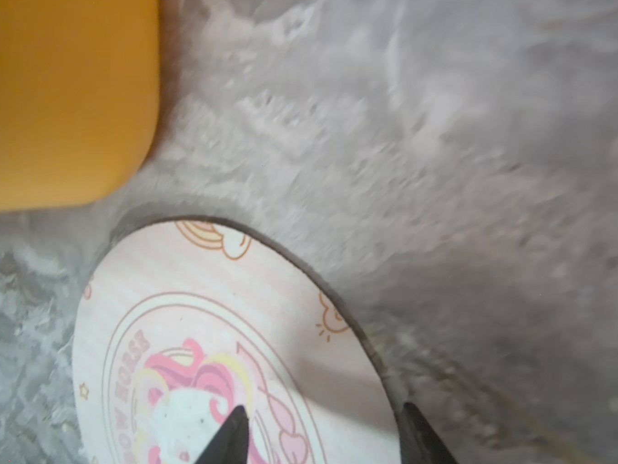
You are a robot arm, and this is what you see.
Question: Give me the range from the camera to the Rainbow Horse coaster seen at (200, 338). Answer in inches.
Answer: 5.1 inches.

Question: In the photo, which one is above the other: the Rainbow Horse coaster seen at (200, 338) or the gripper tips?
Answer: The Rainbow Horse coaster seen at (200, 338).

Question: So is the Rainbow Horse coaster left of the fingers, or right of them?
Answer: Left.

